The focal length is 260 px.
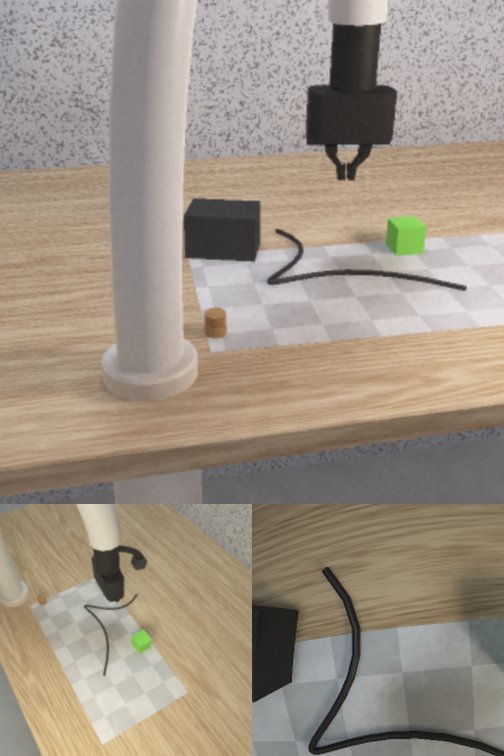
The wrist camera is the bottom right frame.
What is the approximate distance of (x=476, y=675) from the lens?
0.633 feet

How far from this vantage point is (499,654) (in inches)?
7.44

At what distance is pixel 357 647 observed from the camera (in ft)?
0.665

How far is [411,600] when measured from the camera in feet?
0.658

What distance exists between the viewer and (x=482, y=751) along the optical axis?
0.194 m

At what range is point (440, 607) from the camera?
0.645 ft

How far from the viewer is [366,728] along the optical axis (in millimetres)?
211
